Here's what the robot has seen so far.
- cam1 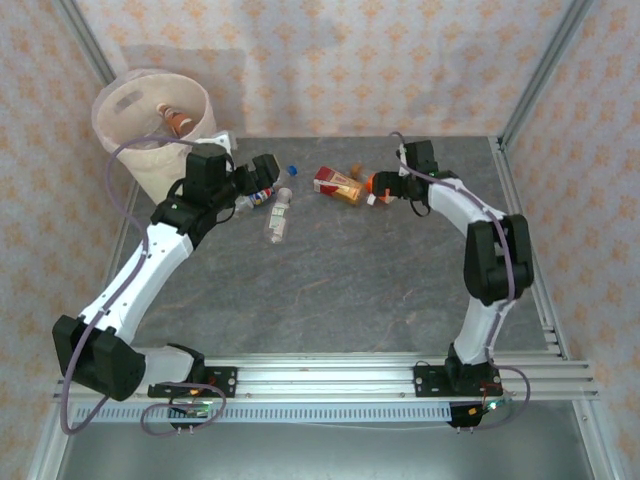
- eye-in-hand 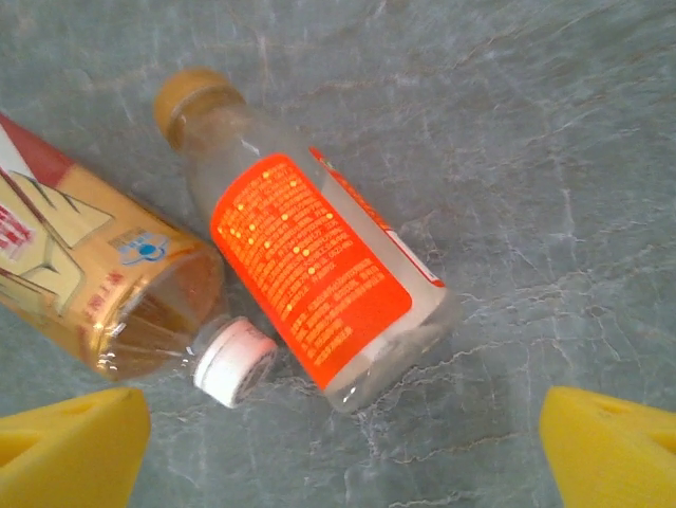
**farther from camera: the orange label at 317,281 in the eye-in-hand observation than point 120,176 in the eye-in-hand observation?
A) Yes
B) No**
B)

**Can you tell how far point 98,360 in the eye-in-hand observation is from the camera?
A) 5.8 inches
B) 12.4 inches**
A)

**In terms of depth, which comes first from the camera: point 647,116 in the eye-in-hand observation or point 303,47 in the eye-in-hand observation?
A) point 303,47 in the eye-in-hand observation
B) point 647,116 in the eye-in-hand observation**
B)

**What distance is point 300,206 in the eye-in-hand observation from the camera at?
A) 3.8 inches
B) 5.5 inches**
B)

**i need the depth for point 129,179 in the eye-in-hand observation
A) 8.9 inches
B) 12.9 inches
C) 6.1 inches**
A)

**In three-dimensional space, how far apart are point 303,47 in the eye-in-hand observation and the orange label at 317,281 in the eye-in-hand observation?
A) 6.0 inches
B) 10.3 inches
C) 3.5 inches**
A)

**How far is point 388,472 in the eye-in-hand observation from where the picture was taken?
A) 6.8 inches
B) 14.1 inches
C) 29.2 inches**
A)

